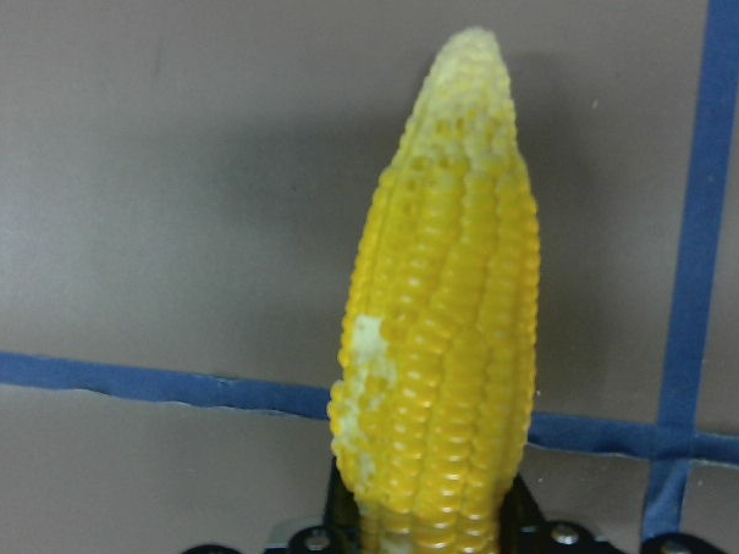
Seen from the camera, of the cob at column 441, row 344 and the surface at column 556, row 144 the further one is the surface at column 556, row 144.
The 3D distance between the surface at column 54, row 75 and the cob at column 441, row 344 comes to 14.1 cm.
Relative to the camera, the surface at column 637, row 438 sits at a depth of 15.6 cm.
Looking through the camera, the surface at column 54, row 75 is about 16.9 cm away.
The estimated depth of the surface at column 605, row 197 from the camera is 15.2 cm.
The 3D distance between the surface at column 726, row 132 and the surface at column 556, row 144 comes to 4.3 cm.
